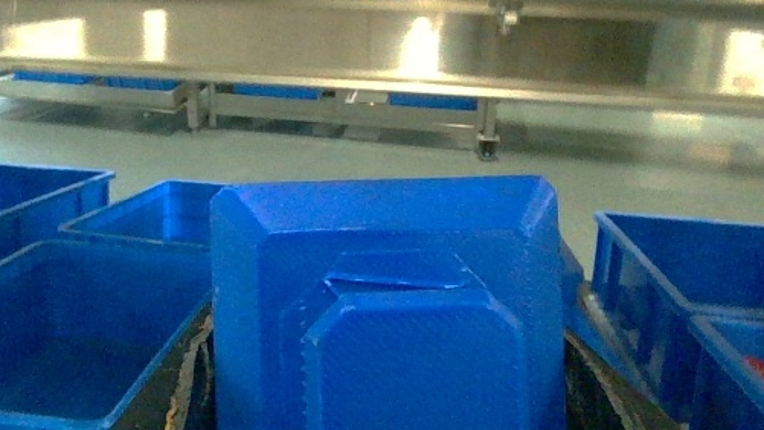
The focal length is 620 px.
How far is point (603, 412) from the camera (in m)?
0.07
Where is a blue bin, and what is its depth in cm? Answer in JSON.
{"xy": [389, 311], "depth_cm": 6.6}
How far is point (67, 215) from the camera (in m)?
1.20
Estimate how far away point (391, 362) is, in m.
0.07
